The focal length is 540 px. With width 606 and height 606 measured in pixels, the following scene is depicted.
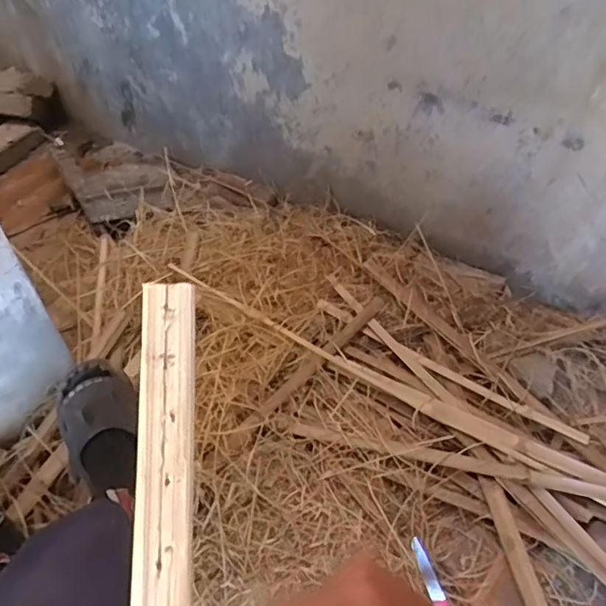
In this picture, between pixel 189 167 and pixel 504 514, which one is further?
pixel 189 167

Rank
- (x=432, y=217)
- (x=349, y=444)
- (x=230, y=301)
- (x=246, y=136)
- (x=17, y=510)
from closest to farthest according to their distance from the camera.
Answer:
(x=17, y=510) < (x=349, y=444) < (x=230, y=301) < (x=432, y=217) < (x=246, y=136)

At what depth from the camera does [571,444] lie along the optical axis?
38.43 inches

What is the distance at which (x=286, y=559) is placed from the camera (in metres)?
0.874

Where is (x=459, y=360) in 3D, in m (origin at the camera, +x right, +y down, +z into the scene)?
(0.318, 0.116, 1.092)

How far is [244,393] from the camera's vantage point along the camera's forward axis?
969mm

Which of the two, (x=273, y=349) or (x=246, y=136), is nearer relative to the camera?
(x=273, y=349)

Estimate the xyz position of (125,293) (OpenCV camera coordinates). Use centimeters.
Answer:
(-37.5, -2.1, 113.8)

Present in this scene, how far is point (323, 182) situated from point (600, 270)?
66.4 cm

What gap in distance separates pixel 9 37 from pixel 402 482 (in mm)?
1647

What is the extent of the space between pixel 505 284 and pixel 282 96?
0.671 meters

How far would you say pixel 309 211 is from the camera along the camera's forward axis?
1.353 meters

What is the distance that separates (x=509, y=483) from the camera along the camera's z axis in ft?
2.957

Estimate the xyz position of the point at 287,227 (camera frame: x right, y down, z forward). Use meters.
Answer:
(-0.038, -0.182, 1.295)

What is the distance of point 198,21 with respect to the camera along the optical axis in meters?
1.223

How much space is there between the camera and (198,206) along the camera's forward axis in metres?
1.309

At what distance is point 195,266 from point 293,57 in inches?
19.63

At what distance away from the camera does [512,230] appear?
3.864 feet

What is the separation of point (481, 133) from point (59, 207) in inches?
42.14

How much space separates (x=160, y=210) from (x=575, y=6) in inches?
36.07

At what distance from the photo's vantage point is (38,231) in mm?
1388

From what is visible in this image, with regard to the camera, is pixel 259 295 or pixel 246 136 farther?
pixel 246 136

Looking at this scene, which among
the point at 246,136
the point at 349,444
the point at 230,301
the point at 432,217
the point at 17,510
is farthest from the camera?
the point at 246,136
